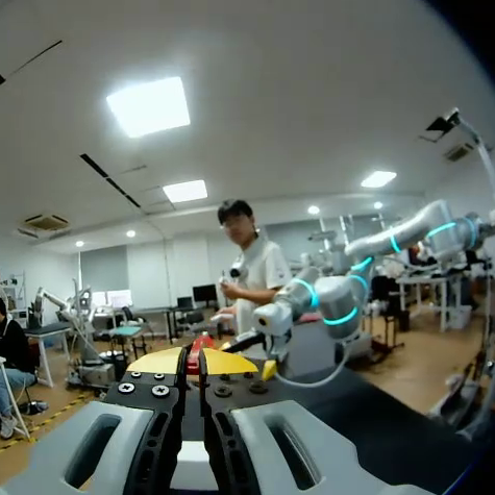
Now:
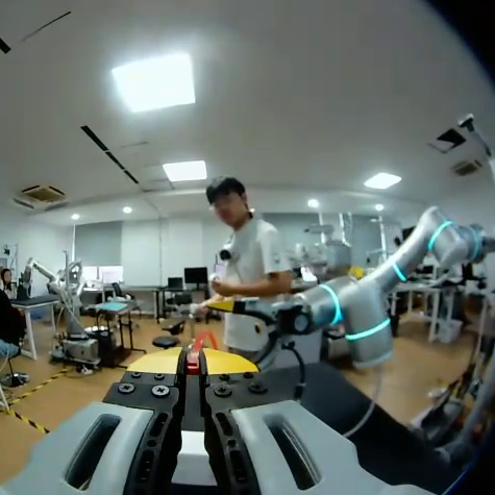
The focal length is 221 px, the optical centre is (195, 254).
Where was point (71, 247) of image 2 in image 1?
[78, 274]
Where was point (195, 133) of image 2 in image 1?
[192, 154]
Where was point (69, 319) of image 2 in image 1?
[83, 345]
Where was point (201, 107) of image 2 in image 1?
[196, 128]
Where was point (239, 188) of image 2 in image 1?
[247, 209]
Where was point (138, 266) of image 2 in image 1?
[146, 288]
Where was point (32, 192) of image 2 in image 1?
[36, 221]
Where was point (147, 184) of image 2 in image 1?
[149, 207]
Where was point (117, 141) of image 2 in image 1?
[116, 167]
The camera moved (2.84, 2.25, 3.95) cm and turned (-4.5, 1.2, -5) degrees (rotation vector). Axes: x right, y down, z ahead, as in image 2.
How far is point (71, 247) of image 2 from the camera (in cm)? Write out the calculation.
Same point in image 1: (78, 274)
Lens distortion: too large to triangulate
Estimated depth: about 557.7 cm
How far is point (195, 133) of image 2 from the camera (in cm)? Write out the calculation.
Same point in image 1: (192, 154)
Lens distortion: too large to triangulate
Estimated depth: about 221.8 cm
